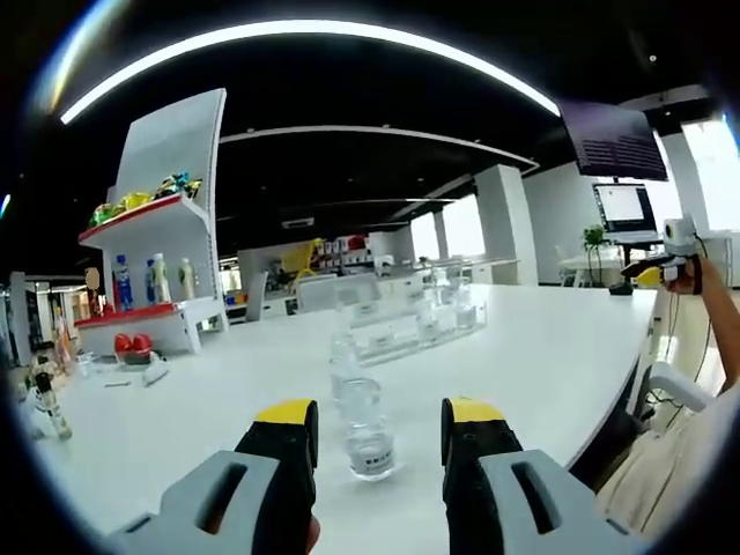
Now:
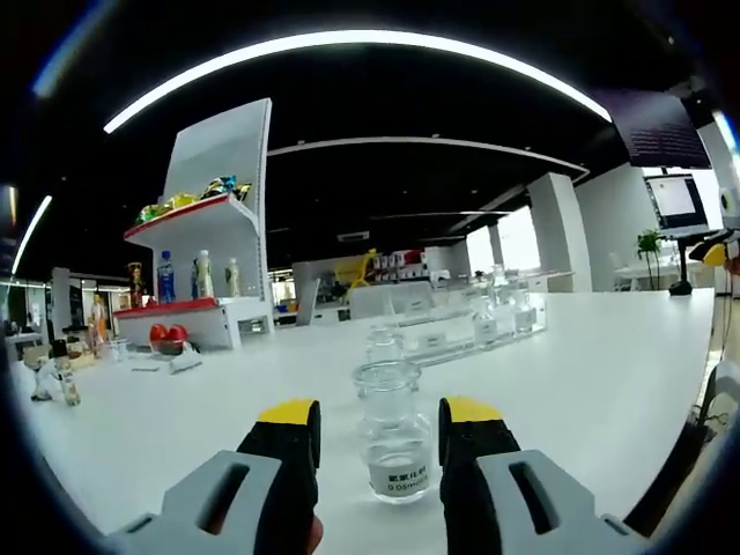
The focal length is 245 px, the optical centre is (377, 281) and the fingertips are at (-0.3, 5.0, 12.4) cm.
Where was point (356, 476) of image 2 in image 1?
[340, 463]
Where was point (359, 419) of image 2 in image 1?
[337, 417]
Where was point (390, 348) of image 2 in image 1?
[350, 358]
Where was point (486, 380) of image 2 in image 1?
[430, 376]
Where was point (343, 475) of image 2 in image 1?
[328, 464]
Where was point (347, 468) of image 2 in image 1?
[333, 458]
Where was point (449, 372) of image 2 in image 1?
[396, 369]
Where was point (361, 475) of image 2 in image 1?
[344, 462]
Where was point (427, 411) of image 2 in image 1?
[386, 410]
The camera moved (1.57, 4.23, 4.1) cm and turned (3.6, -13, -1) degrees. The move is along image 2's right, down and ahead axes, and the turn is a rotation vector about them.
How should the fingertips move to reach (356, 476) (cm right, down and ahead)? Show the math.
Same point in image 1: (340, 463)
Lens distortion: too large to triangulate
Estimated depth ≈ 13.7 cm
Right of the camera ≈ -1.5 cm
Down from the camera ≈ 14.3 cm
Offset = (right, down, depth) − fingertips = (-1.5, 14.3, 13.7) − (-0.3, 5.0, 12.4) = (-1.2, 9.3, 1.3) cm
Between the fingers? no
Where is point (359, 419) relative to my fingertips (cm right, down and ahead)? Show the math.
Same point in image 1: (337, 417)
Lens distortion: too large to triangulate
Estimated depth ≈ 23.2 cm
Right of the camera ≈ -2.0 cm
Down from the camera ≈ 14.7 cm
Offset = (right, down, depth) − fingertips = (-2.0, 14.7, 23.2) − (-0.3, 5.0, 12.4) = (-1.7, 9.7, 10.8) cm
Between the fingers? no
